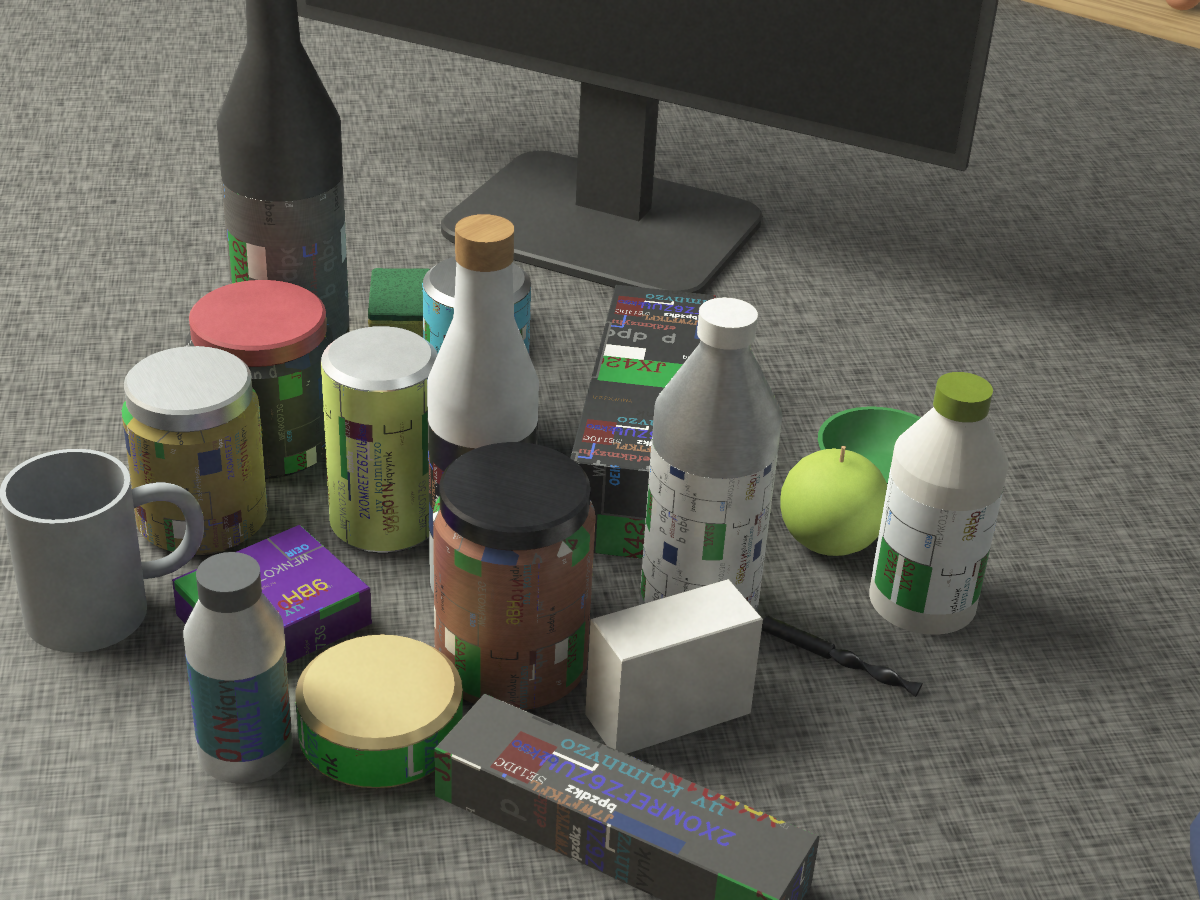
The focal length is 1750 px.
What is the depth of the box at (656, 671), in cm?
91.4
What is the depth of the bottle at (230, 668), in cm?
83.9
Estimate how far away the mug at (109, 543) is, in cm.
92.9
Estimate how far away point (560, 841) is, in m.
0.849
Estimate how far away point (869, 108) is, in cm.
123.3
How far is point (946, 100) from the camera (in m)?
1.205
